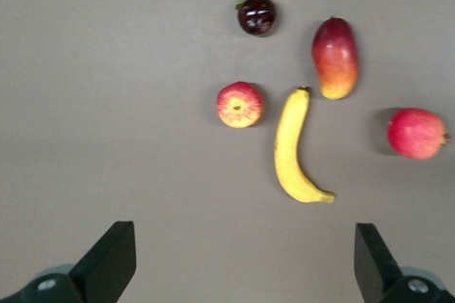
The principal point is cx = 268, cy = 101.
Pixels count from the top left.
(1) Give the position of the banana in the camera frame (x right, y down, z forward), in cm.
Solution: 4.5, 13.2, 59.2
(2) Identify the apple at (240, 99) and give its position relative to the camera as x, y, z in cm, using the axes x right, y down, z forward.
Solution: -4.1, -0.3, 56.1
